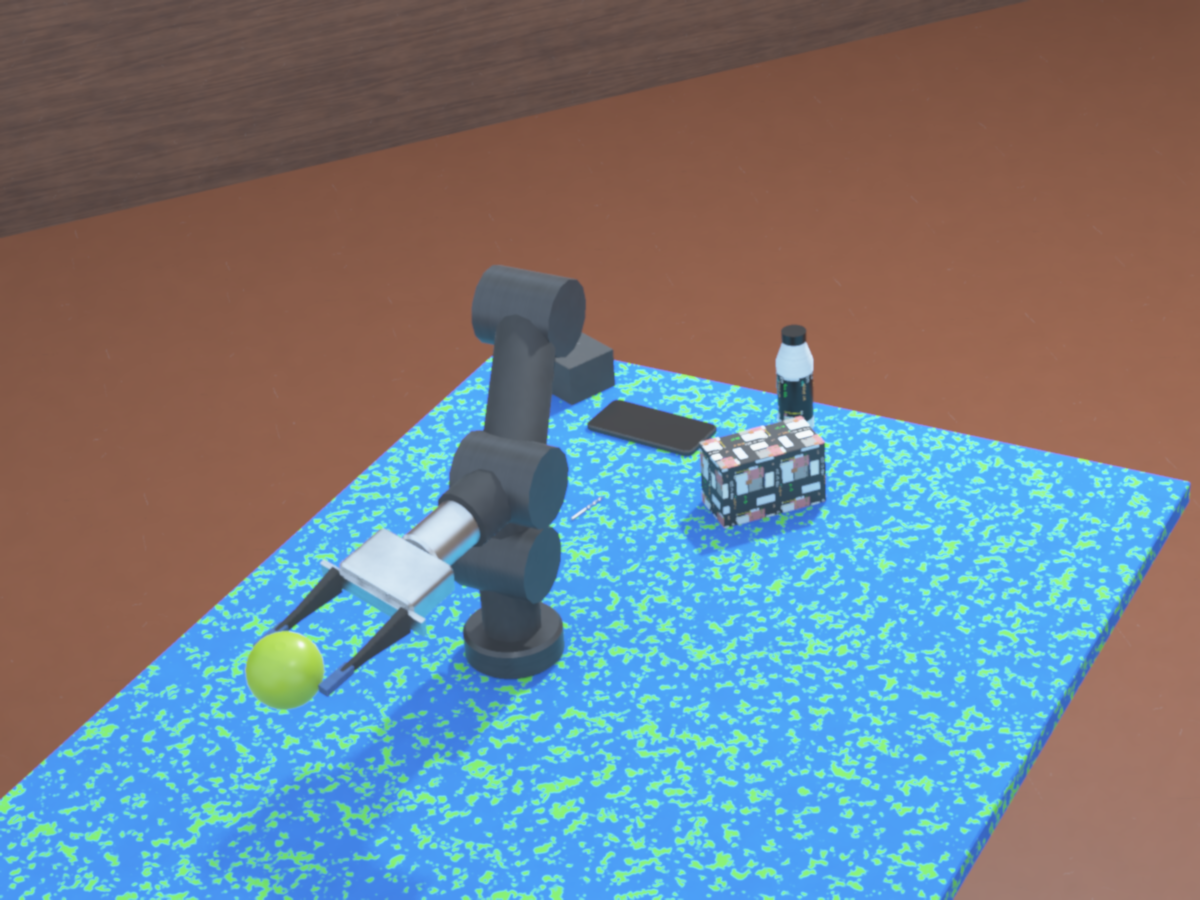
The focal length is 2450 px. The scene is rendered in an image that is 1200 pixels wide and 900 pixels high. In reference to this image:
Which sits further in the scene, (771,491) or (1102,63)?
(1102,63)

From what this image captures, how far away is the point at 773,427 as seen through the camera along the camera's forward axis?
9.213 feet

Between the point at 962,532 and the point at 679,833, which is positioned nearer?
the point at 679,833

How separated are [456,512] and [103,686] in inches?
61.95

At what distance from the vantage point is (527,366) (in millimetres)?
2406

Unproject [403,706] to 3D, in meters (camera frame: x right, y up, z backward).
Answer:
(-0.204, -0.266, -2.535)

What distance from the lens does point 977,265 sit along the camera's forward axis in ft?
15.441

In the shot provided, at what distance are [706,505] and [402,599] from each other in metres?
0.663

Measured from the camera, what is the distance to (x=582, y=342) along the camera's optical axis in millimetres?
3063

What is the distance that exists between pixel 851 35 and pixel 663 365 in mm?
1545

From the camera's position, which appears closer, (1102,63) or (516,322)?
(516,322)

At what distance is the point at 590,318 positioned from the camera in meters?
4.621

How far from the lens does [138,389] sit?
449.7cm

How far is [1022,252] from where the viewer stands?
474.1 centimetres

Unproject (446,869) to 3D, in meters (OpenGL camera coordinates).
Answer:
(-0.145, -0.397, -2.315)

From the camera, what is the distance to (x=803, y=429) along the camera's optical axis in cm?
280.0

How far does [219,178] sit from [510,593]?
2.887m
